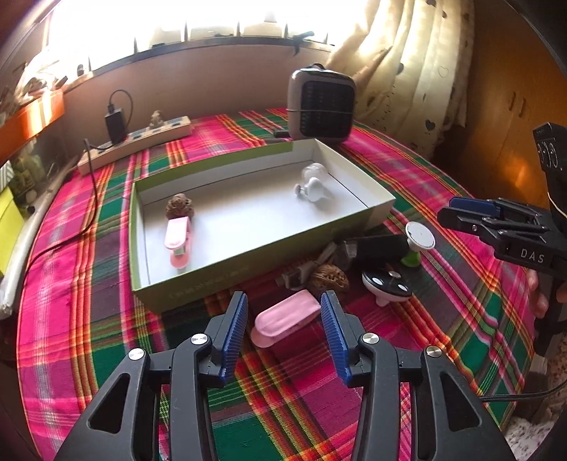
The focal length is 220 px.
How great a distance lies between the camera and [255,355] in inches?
5.07

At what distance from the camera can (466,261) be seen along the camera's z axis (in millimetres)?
194

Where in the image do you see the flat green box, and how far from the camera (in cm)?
(227, 277), 14.7 cm

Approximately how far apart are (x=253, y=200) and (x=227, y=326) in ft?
0.543

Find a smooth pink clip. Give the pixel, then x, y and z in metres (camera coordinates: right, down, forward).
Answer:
(287,317), at (0.003, 0.046, 0.125)

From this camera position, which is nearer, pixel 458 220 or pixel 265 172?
pixel 458 220

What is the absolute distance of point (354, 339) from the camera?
0.077 meters

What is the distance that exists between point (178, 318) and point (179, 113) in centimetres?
54.8

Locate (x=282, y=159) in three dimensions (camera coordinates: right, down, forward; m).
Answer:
(-0.001, -0.108, 0.274)

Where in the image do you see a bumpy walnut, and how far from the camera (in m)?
(328,278), 0.146 m

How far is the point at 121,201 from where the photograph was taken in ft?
0.729

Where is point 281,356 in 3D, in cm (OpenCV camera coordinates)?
(-0.1, 7.6, 12.9)

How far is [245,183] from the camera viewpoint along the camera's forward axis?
0.816 ft

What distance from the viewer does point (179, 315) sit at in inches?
5.56

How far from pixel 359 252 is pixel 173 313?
0.148 meters

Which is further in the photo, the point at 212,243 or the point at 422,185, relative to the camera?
the point at 422,185

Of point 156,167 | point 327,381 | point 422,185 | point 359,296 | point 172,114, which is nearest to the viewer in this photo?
point 327,381

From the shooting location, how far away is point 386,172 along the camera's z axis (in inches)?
12.21

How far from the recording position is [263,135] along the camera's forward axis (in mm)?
367

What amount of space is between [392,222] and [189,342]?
232 mm
